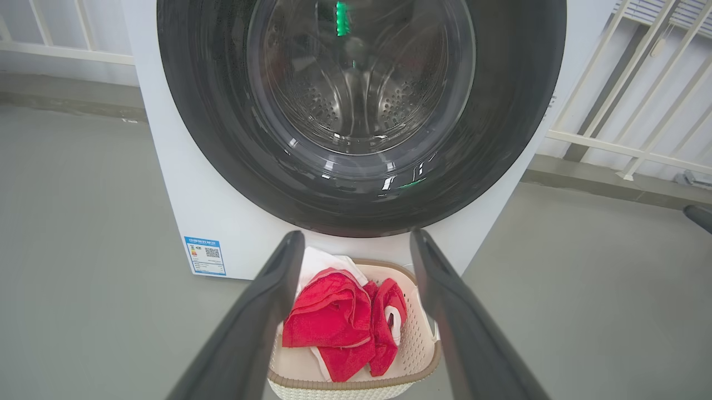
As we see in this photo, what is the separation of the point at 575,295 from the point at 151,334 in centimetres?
107.7

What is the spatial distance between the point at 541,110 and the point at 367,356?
0.47 m

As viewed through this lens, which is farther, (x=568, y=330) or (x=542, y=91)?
(x=568, y=330)

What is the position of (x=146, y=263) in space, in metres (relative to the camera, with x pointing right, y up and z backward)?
(-0.452, -0.108, -0.562)

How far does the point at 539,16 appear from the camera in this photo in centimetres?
29.3

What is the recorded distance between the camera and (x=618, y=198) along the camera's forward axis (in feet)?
4.61

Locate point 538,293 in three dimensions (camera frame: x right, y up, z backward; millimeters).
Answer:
(523, -231, -768)

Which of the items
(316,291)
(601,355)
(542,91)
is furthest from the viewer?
(601,355)

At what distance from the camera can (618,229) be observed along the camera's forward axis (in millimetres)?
1190

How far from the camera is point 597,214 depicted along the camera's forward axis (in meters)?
1.25

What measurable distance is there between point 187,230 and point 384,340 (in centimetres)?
43.5

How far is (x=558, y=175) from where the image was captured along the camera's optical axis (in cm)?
132.8

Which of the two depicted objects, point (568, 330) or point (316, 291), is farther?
point (568, 330)

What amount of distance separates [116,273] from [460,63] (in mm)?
730

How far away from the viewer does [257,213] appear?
1.657 ft

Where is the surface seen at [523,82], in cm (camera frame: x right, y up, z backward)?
(21.5, 17.0, -34.2)

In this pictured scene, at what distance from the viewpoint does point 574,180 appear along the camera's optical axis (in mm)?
1347

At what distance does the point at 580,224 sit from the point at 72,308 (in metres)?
1.65

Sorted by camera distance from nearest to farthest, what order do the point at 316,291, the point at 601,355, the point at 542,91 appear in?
the point at 542,91, the point at 316,291, the point at 601,355

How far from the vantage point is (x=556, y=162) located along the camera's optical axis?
138.4 cm

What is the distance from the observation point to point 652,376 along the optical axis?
0.62 meters

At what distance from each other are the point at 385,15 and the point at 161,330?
24.53 inches
